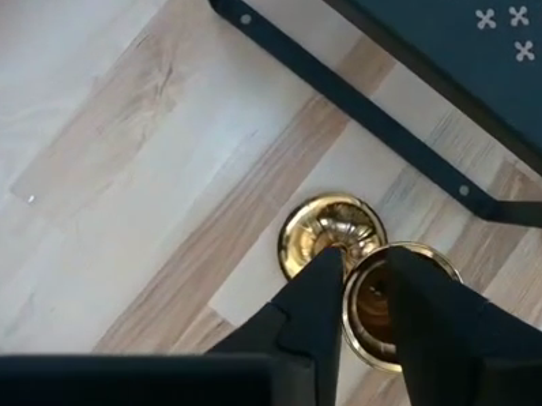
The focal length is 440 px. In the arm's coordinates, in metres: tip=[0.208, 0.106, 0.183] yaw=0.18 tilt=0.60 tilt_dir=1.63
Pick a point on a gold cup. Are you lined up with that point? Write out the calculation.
Gold cup: at (381, 303)
Going straight down, the gripper lands at: (367, 269)
Offset right in the picture ≈ 0.003 m
Offset up in the picture ≈ -0.009 m
Picture right, in the arm's axes = (cos(yaw), sin(yaw)) = (cos(0.18), sin(0.18)) = (0.984, 0.179)
Picture up, in the arm's axes = (-sin(yaw), cos(yaw)) = (-0.179, 0.984)
Move = offset right × picture right + offset up × picture up = 0.003 × (0.984, 0.179) + (-0.009) × (-0.179, 0.984) = (0.005, -0.008) m
Target = tip + move = (0.208, 0.106) + (0.005, -0.008) = (0.213, 0.098) m
Distance to move = √(0.005² + (-0.008)²) = 0.009 m
Lined up (within 0.02 m)? 0.009 < 0.02, so yes
